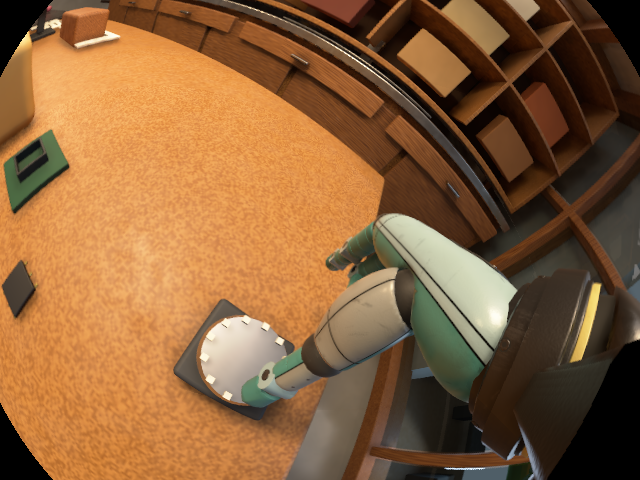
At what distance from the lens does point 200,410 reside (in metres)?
0.152

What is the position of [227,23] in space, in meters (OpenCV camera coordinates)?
(-0.596, -1.394, 0.794)

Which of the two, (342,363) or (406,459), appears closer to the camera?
(342,363)

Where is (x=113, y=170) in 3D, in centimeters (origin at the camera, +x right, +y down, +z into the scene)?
(-31.7, -10.7, 21.1)

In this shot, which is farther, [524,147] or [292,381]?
[524,147]

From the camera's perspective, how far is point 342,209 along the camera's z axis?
46.9 centimetres

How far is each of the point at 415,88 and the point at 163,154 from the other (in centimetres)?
122.5

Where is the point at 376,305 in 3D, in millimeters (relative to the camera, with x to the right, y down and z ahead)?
(23, 26, 82)

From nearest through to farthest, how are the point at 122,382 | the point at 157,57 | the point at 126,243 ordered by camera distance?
the point at 122,382
the point at 126,243
the point at 157,57

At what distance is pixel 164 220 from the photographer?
0.778 feet

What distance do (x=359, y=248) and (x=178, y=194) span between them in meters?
0.269

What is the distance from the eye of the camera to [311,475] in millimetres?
764

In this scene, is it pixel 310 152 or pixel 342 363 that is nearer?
pixel 342 363

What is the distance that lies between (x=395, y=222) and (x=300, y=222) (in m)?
0.271

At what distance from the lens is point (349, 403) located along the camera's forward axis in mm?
1201

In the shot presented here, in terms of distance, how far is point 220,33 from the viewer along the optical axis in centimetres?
87.2

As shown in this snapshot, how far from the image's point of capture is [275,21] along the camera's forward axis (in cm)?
76.9

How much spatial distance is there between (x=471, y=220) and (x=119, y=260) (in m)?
1.569

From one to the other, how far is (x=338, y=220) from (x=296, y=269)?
0.163 m

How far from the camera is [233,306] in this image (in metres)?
0.209

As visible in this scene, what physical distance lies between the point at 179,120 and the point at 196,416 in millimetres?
499

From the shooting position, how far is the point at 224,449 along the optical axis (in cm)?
13.7

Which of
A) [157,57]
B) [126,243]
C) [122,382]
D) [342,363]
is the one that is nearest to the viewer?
[342,363]
